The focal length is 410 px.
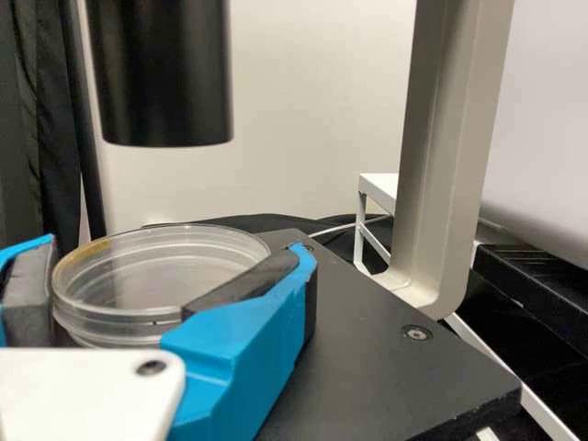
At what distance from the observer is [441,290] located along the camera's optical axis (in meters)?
0.226

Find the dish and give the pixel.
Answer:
[120, 317]

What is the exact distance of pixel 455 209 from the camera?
8.27 inches

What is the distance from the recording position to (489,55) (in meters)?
0.183

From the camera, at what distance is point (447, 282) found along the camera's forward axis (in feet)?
0.740

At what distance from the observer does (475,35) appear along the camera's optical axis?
179 millimetres

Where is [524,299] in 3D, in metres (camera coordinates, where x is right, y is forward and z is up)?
(0.162, 0.288, -0.057)

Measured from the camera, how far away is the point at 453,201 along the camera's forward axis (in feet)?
0.682

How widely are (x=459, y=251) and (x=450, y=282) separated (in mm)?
18

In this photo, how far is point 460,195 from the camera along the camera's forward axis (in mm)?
207

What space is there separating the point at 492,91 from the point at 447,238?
7.4 cm

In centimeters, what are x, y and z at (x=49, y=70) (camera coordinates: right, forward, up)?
(-50.8, 87.2, 30.8)

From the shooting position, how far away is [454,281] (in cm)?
22.6
